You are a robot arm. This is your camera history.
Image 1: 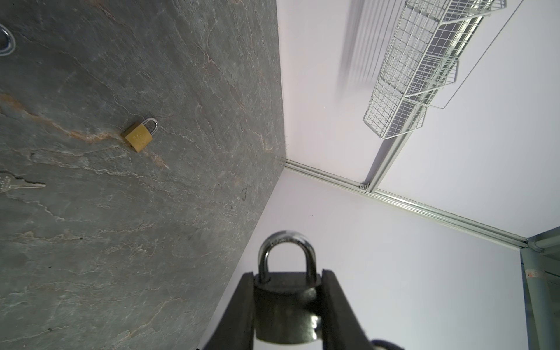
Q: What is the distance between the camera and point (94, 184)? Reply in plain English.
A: Roughly 21.0 cm.
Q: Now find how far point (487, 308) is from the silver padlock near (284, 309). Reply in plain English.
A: ~96.1 cm
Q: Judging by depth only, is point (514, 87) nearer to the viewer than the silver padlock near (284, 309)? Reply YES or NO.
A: NO
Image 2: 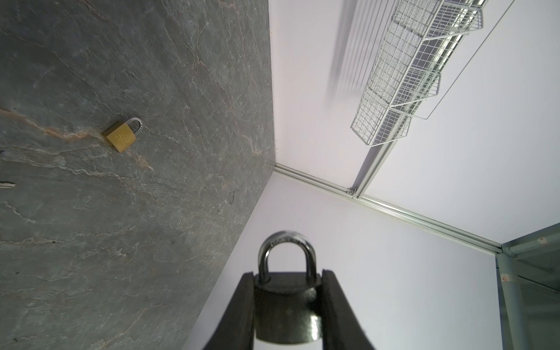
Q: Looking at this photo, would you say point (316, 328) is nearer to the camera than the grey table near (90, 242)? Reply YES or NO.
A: YES
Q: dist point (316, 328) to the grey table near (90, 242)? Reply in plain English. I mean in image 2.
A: Just about 29.2 cm.
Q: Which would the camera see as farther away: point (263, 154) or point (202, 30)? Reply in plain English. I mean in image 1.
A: Point (263, 154) lies farther out.
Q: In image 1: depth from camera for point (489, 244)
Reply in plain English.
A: 74.6 cm, roughly.
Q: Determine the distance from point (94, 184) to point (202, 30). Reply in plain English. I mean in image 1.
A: roughly 23.2 cm
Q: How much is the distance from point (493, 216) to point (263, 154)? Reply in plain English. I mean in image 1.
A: About 83.6 cm apart.
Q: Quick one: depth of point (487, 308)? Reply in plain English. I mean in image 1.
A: Roughly 64.9 cm from the viewpoint.
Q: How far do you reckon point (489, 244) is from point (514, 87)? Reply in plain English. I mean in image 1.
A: About 62.7 cm, straight-line.
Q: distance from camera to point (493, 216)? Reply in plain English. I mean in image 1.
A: Maybe 69.8 cm.
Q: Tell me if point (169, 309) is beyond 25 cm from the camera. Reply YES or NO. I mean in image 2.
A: YES
